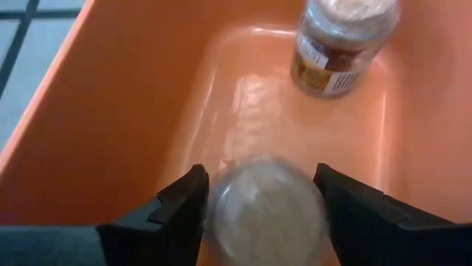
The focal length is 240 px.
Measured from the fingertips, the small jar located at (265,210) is 1.9 cm away.
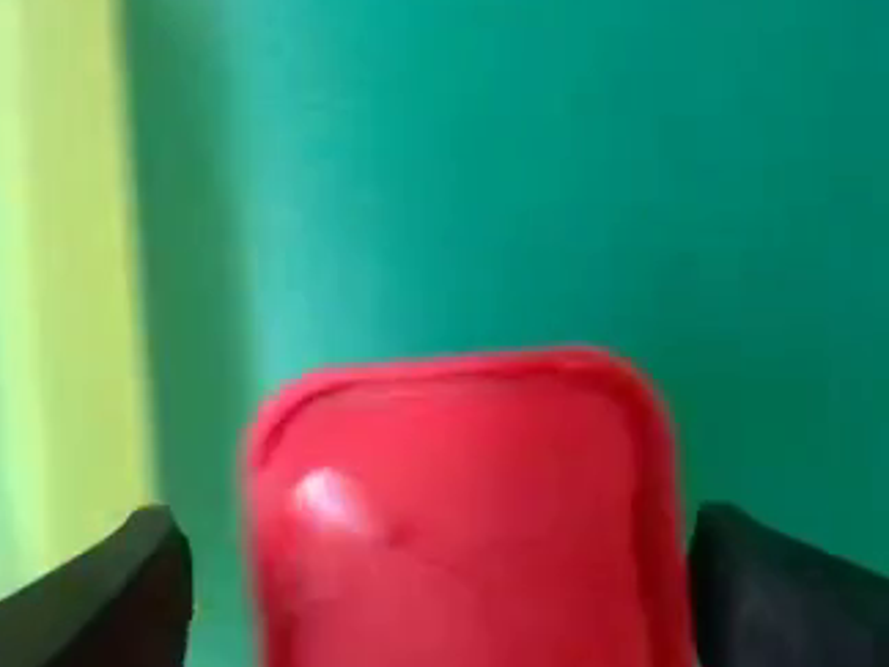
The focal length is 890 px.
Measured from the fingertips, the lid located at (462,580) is 0.7 cm away.
